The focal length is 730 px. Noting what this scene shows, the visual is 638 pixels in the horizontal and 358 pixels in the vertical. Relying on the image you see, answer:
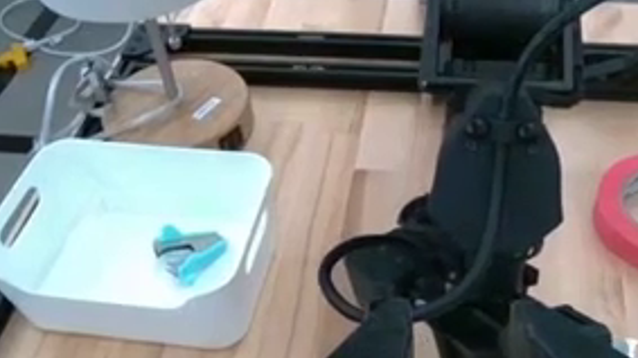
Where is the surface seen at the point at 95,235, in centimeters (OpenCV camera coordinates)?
(-18.5, 4.8, 63.3)

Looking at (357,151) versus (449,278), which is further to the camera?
(357,151)

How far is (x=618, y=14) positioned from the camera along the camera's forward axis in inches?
32.26

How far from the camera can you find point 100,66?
74.9cm

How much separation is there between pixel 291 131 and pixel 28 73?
186.9cm

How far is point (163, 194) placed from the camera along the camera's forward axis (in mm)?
623

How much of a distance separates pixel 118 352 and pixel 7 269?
0.102 m

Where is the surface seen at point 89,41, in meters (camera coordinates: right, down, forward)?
(-0.731, -0.440, 2.463)

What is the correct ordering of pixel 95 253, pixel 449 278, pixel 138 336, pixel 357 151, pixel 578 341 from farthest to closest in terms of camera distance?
pixel 357 151 → pixel 95 253 → pixel 138 336 → pixel 449 278 → pixel 578 341

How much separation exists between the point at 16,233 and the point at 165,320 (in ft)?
0.482

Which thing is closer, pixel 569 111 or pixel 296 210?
pixel 296 210

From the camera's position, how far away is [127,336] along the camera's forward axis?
0.563m

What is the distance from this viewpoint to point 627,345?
0.513 metres

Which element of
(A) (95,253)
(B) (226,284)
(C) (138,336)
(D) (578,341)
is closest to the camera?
(D) (578,341)

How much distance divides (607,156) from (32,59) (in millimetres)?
2128

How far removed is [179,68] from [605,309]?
46.7cm

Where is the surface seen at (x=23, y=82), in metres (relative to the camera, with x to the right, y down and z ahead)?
(-0.884, -0.290, 2.326)

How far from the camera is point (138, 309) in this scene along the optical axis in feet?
1.727

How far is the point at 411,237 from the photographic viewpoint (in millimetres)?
398

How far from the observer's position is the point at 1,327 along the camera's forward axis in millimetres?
587

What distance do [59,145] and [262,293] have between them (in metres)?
0.204

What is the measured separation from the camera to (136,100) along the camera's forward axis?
72.5 cm

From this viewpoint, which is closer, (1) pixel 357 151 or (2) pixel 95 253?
(2) pixel 95 253
